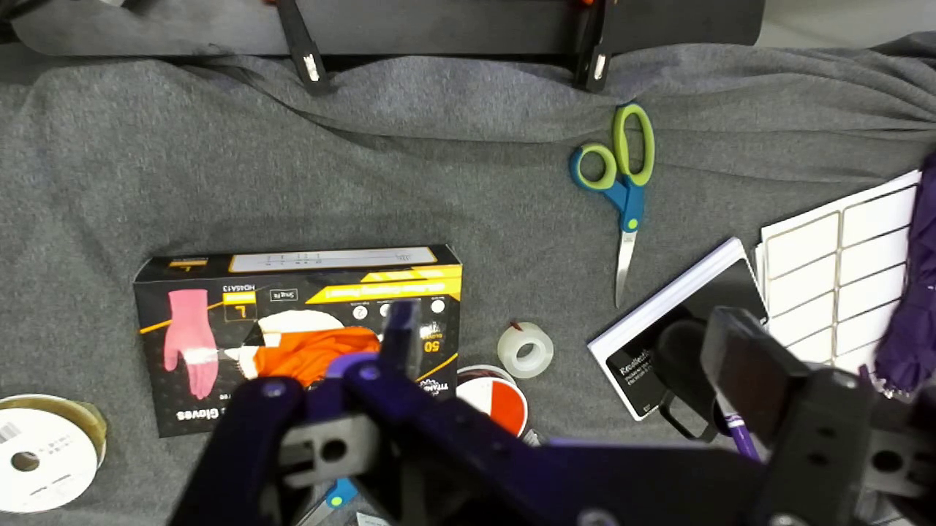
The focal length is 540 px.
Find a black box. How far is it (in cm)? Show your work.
Position in the image: (330, 289)
Endpoints: (143, 349), (459, 307)
Apparent size = √((459 - 143)² + (349 - 307)²) = 319 px
Actual size ≈ 24.1 cm
Distance = focal length × actual size / apparent size = 540 × 24.1 / 319 = 40.8 cm
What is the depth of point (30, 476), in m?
0.430
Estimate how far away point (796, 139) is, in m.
0.568
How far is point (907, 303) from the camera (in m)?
0.690
